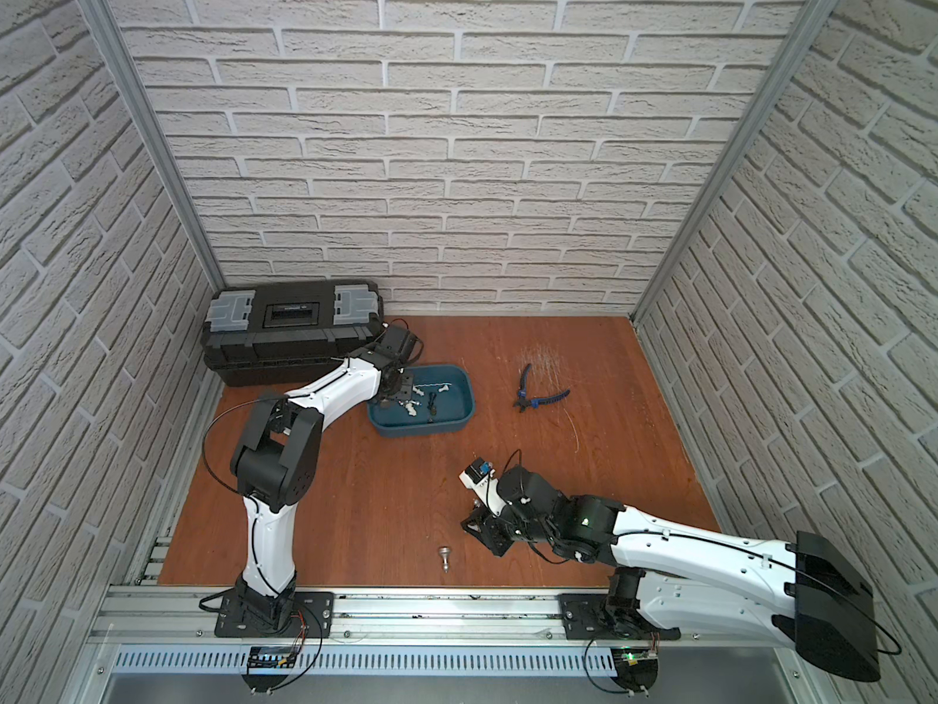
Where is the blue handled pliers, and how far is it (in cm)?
(522, 402), 103.2 cm
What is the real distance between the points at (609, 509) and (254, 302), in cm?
84.5
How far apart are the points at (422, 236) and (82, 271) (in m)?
0.70
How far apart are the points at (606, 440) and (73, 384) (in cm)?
104.8
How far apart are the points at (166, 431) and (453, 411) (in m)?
0.66
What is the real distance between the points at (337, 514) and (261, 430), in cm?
41.2
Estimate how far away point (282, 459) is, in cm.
53.8
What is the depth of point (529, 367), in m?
1.11
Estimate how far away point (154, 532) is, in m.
0.90
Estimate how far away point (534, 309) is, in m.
1.27
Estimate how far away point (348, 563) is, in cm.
81.7
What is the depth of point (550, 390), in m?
1.07
